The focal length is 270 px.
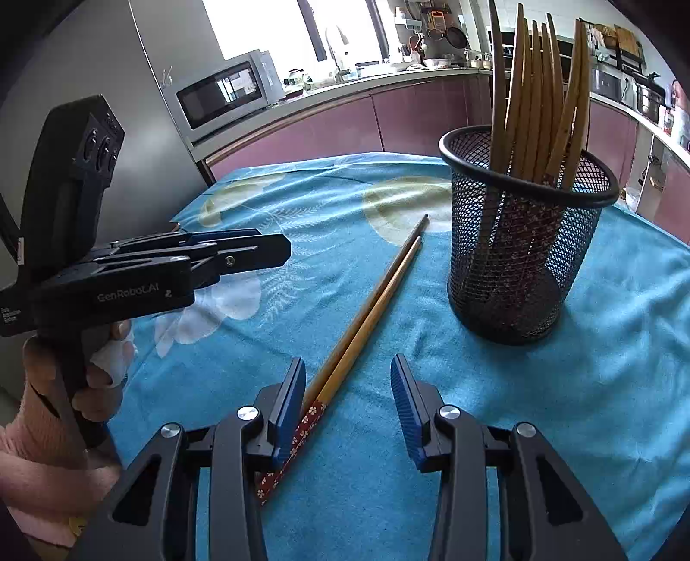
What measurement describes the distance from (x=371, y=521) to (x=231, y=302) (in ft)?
0.64

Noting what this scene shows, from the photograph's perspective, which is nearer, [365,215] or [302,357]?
[302,357]

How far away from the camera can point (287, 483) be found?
112mm

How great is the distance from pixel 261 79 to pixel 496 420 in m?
1.07

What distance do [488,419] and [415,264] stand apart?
12.0 cm

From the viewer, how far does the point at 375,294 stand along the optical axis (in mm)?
177

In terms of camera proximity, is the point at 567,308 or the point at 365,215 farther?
the point at 365,215

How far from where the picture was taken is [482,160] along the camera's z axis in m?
0.12

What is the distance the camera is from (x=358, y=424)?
5.00 inches

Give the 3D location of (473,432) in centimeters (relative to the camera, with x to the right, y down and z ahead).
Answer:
(3.9, 4.1, 6.7)

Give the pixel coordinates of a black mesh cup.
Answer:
[522,259]

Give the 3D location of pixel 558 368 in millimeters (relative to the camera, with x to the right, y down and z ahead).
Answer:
(121, 40, 111)

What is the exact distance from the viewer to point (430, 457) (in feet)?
0.21

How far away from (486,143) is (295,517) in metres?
0.23

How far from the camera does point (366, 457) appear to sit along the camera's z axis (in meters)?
0.11

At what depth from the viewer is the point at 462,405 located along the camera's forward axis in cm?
11.8

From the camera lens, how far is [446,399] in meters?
0.12

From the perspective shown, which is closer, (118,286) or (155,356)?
(118,286)
